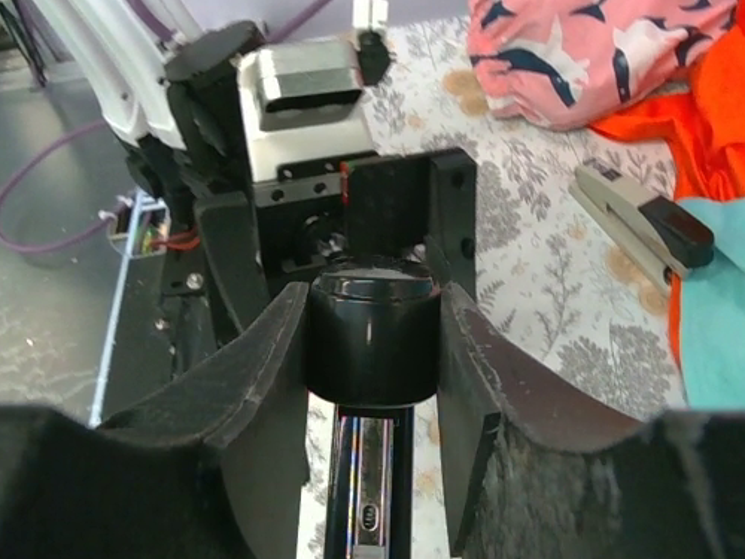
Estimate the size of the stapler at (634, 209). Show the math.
Physical size ≈ 13.3 cm
Edge pixels: (586, 161), (693, 268)
Size in the image = √((693 - 586)² + (268 - 161)²) = 151 px
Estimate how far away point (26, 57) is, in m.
0.828
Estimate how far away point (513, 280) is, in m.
0.564
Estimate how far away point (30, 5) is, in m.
0.796
